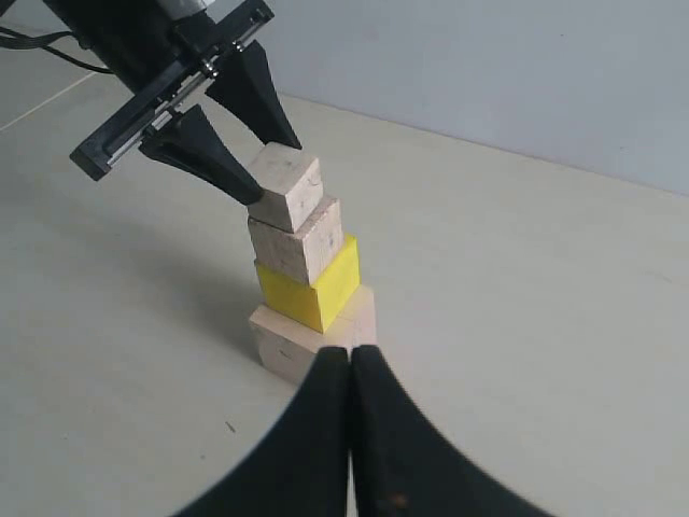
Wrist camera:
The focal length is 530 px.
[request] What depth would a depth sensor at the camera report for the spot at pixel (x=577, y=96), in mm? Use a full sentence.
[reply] The range from the camera to the spot at pixel (x=577, y=96) is 622 mm.
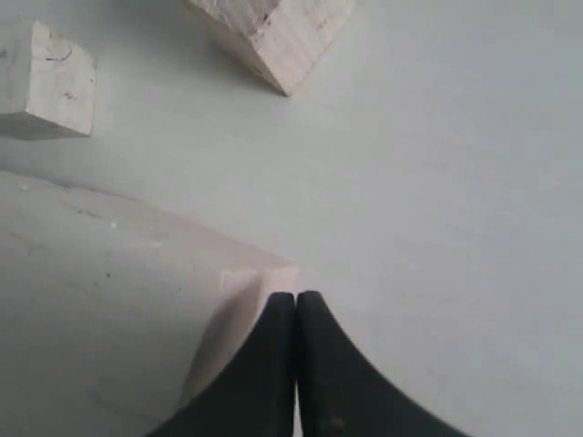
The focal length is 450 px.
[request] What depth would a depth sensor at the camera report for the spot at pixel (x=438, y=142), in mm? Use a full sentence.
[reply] The range from the camera to the spot at pixel (x=438, y=142) is 177 mm.
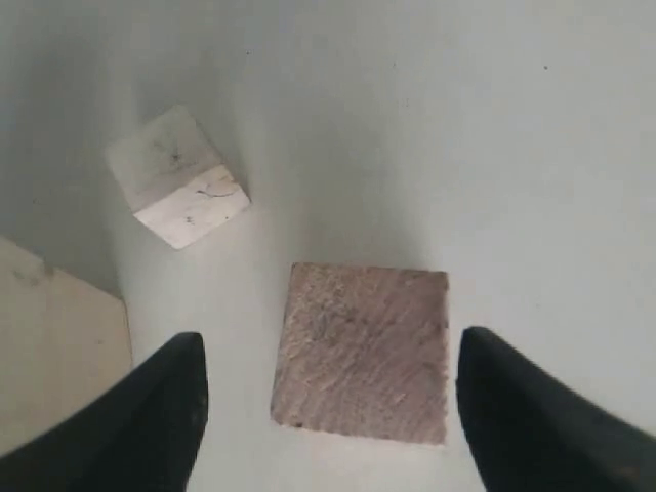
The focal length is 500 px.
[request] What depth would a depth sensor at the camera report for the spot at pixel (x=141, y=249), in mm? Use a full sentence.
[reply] The range from the camera to the spot at pixel (x=141, y=249) is 235 mm.
